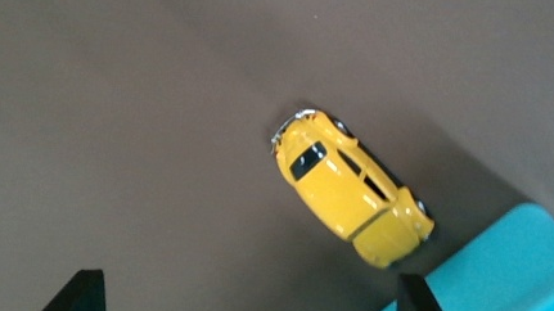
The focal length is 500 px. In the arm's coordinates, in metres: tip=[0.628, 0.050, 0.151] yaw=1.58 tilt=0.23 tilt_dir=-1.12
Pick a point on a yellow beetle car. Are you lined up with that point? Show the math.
Yellow beetle car: at (350, 190)
Where the gripper would land: (314, 158)
Offset right in the image ≈ 0.021 m
Offset up in the image ≈ -0.017 m
Image right, in the arm's axes = (cos(yaw), sin(yaw)) = (cos(1.58), sin(1.58)) = (-0.009, 1.000)
Image up, in the arm's axes = (-sin(yaw), cos(yaw)) = (-1.000, -0.009)
Move = offset right · image right + offset up · image up = 0.021 · (-0.009, 1.000) + (-0.017) · (-1.000, -0.009) = (0.017, 0.021) m
New position = tip + move = (0.628, 0.050) + (0.017, 0.021) = (0.645, 0.071) m
Distance to move = √(0.017² + 0.021²) = 0.027 m
Lined up (within 0.02 m)? 0.027 ≥ 0.02, so no
